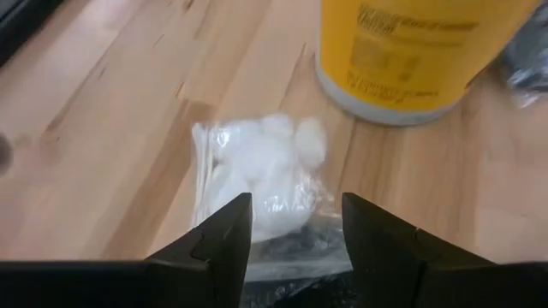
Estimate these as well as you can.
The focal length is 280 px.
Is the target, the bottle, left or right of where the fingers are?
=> Right.
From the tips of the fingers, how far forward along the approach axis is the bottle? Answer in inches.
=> 1.6 inches.
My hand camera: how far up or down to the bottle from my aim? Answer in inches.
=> 2.3 inches up.
